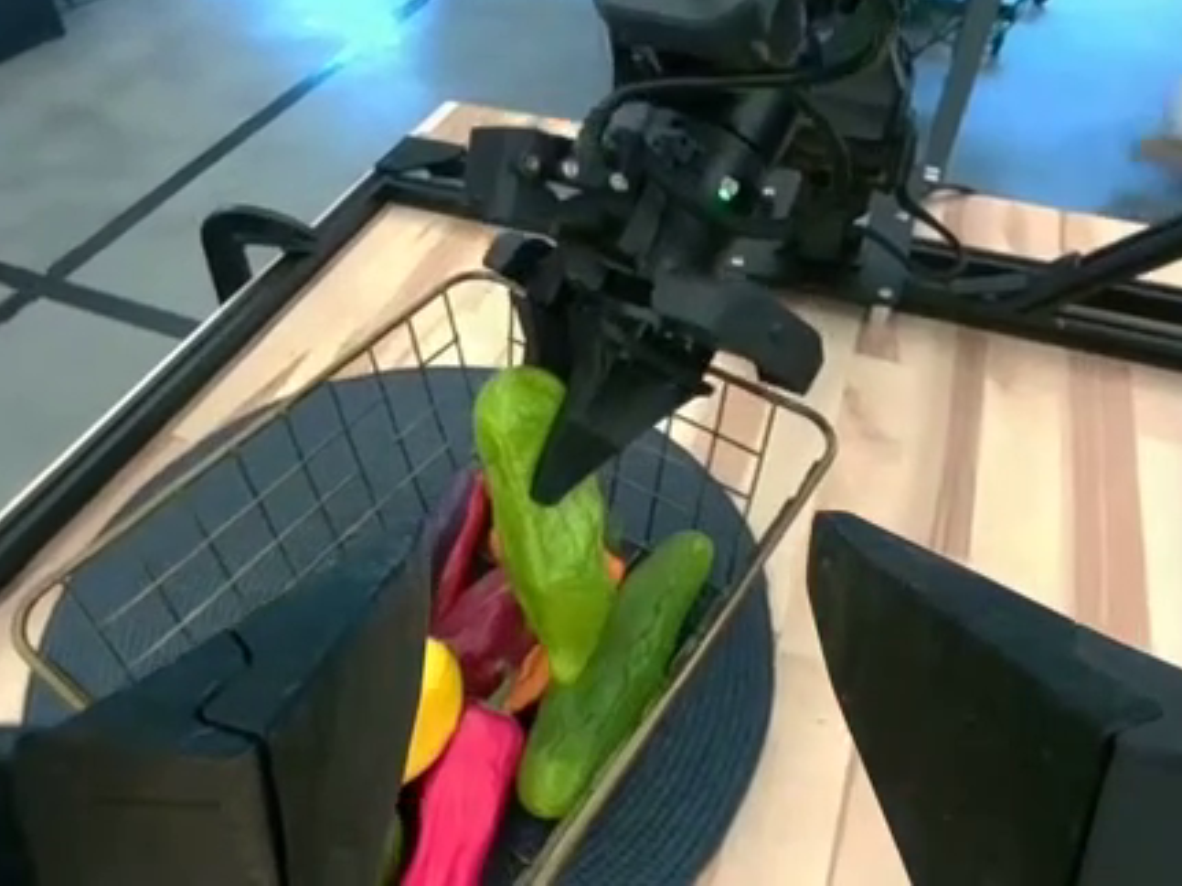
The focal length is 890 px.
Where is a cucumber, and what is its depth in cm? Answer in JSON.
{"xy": [591, 711], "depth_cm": 39.3}
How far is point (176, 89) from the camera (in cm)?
294.6
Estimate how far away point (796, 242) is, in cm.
66.3
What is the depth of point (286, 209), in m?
2.356
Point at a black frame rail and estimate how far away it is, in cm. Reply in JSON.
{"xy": [1079, 300], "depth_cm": 61.5}
